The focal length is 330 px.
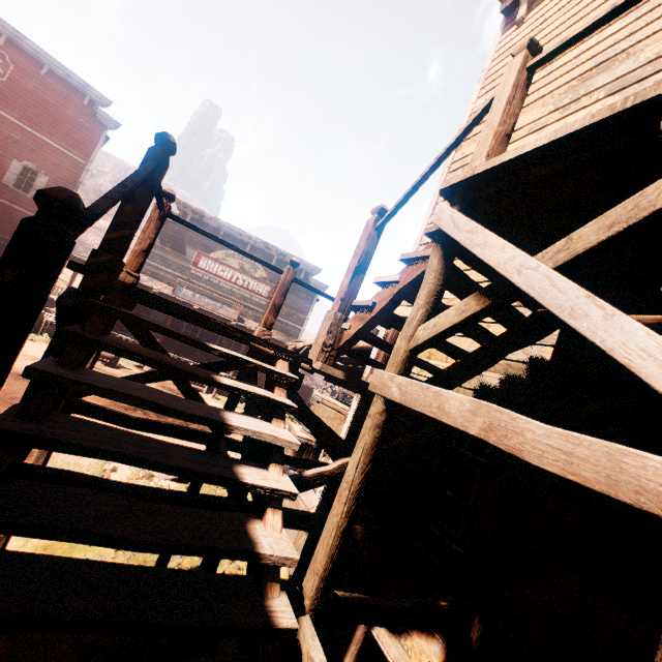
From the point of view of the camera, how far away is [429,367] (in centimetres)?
351

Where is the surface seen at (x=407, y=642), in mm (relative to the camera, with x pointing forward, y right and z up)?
(3357, 771, -3163)

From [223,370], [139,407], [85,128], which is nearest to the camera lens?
[139,407]

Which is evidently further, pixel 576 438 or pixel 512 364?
pixel 512 364

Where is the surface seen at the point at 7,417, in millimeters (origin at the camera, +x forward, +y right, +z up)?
(1550, -1513, -404)

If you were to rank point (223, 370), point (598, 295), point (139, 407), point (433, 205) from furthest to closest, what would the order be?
point (433, 205)
point (223, 370)
point (598, 295)
point (139, 407)

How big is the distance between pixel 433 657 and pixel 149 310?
24314 mm

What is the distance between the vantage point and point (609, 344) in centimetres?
107

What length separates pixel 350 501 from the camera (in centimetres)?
196

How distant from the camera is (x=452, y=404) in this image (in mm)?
1552

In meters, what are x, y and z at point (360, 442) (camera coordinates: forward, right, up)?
(2.05, 0.18, -0.69)

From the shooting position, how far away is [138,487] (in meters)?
2.51

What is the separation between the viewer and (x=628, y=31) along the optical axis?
4016mm

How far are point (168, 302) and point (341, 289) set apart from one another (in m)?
1.54

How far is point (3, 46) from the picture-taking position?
16.3 m

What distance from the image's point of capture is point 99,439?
1695 millimetres

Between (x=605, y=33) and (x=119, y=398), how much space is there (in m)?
6.82

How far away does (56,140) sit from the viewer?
718 inches

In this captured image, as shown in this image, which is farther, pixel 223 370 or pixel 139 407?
pixel 223 370

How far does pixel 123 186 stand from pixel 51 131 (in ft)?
77.0

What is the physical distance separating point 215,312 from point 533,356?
53.3ft

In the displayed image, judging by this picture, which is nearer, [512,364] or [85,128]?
[512,364]

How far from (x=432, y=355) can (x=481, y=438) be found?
11.1 feet
